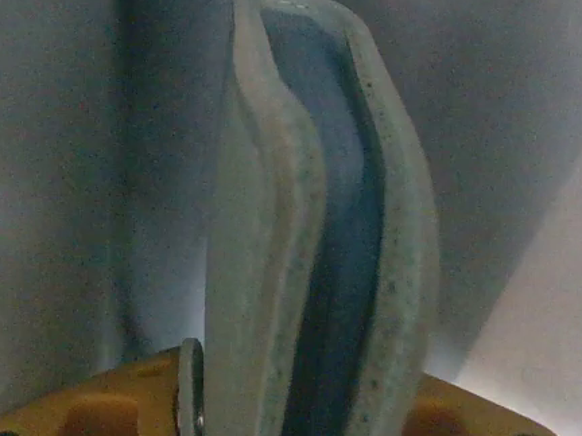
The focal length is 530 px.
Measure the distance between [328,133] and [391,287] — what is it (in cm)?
1.8

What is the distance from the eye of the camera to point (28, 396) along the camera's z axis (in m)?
0.077

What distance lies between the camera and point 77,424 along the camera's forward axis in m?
0.072

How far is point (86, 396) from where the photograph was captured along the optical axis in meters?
0.073

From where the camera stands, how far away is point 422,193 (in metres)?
0.056

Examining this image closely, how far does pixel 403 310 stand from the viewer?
5.4cm

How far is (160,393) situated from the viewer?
0.247ft

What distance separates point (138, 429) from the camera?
0.221ft

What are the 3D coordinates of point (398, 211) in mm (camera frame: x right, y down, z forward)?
(11, -1, 55)

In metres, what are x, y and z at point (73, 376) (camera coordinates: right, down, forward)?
(-0.035, 0.025, 0.085)

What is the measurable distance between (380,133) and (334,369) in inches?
1.02

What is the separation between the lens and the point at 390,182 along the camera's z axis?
0.056 m

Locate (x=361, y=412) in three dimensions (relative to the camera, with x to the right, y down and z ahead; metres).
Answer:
(0.007, 0.020, 0.056)

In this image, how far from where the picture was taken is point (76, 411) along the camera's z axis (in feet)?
0.236

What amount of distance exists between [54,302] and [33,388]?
0.013m
